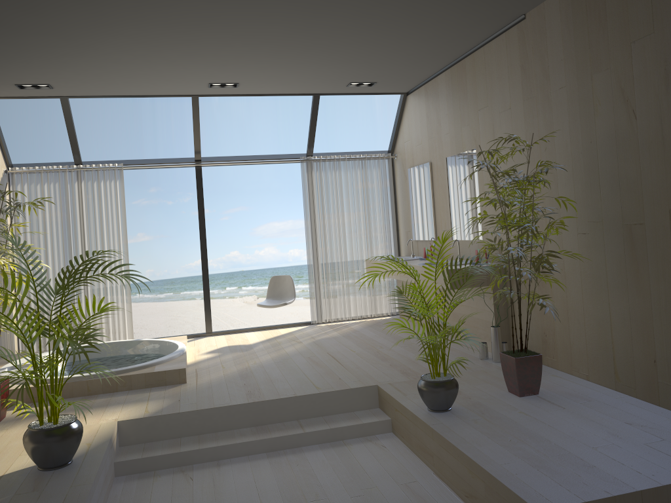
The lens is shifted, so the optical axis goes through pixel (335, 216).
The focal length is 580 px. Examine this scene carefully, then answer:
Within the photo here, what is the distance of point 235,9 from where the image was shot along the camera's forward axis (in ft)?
13.2

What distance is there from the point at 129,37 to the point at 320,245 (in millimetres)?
3553

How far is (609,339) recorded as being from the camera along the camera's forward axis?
383 centimetres

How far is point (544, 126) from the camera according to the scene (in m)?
4.37

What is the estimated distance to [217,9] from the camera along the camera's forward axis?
13.1ft

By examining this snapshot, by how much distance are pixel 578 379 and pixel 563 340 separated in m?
0.31

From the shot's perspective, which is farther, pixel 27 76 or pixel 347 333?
pixel 347 333

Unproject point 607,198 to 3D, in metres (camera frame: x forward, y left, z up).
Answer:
(3.77, -1.77, 0.12)

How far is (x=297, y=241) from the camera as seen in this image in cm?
1745

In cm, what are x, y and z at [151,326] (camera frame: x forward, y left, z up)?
(1643, 521, -311)

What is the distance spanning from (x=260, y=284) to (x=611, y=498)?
50.1 ft

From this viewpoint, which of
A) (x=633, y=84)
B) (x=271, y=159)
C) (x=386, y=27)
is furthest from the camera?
(x=271, y=159)

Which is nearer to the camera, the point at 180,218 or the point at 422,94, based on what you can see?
the point at 422,94

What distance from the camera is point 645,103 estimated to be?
3.41m

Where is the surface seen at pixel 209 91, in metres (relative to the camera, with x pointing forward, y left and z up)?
(6.25, 1.36, 1.35)

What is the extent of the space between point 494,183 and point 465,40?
6.19 feet

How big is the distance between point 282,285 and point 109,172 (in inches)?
93.2

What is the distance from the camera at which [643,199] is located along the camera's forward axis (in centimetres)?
347

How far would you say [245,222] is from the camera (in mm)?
17276

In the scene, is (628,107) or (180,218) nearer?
(628,107)

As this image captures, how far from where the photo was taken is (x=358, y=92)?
6758 mm

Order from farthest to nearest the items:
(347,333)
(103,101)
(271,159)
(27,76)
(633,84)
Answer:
(103,101)
(271,159)
(347,333)
(27,76)
(633,84)

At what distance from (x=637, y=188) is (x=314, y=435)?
260 centimetres
